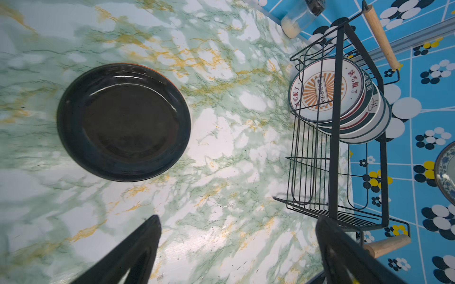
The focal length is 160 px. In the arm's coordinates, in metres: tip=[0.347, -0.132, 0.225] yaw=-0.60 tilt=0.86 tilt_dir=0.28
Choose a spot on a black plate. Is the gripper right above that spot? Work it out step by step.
Black plate: at (124, 120)
Going straight down, the gripper lands at: (159, 182)
Error right in the image ≈ -0.056 m
Error up in the image ≈ 0.089 m
Image right, in the arm's axes = (cos(yaw), sin(yaw)) = (cos(-0.60), sin(-0.60)) = (0.825, -0.565)
Image up, in the arm's axes = (-sin(yaw), cos(yaw)) = (0.565, 0.825)
Move = error right × image right + error up × image up = -0.056 × (0.825, -0.565) + 0.089 × (0.565, 0.825) = (0.004, 0.105) m
Goal = tip + move = (0.347, -0.132) + (0.004, 0.105) = (0.351, -0.027) m
Distance to move = √(0.004² + 0.105²) = 0.105 m
Lined up (within 0.02 m)? 0.105 ≥ 0.02, so no
